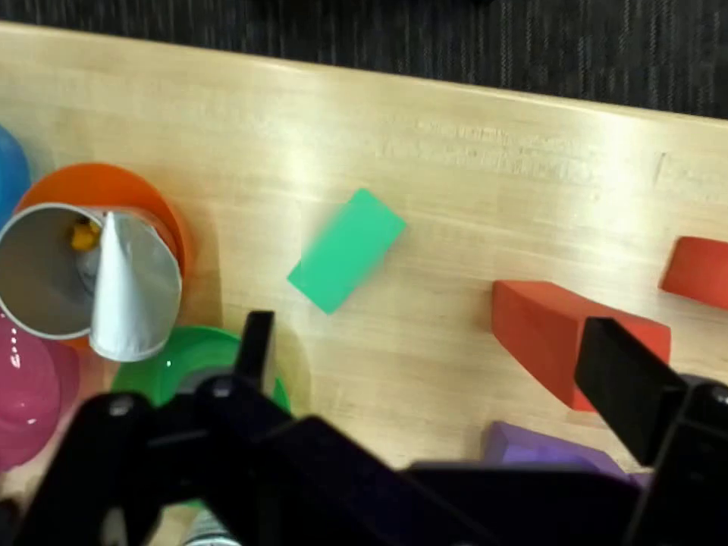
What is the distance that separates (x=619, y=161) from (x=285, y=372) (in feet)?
0.851

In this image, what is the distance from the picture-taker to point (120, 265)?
28.9cm

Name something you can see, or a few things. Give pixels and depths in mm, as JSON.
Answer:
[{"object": "red block", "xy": [539, 333], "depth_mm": 276}, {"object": "orange bowl", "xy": [102, 180], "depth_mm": 338}, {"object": "purple block", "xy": [542, 447], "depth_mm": 356}, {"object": "open can", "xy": [39, 273], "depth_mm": 332}, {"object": "green bridge block", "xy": [345, 249], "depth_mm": 335}, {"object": "green bowl", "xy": [176, 361], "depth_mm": 383}]

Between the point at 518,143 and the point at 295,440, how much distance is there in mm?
315

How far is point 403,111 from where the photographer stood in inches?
14.32

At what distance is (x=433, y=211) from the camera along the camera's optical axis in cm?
37.0

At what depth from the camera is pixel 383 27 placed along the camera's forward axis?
1.279 m

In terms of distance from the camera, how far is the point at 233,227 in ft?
1.237

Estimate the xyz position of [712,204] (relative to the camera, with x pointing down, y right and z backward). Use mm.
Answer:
(-43, 218, -365)

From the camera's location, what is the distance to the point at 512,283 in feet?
1.179

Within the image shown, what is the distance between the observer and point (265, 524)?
0.095 meters

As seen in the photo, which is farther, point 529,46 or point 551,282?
point 529,46

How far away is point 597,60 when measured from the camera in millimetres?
1246

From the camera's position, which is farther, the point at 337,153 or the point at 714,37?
the point at 714,37

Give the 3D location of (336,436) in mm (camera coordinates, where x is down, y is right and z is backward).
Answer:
(27, -5, -92)

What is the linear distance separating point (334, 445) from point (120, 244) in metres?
0.239

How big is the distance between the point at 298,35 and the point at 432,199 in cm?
108.3
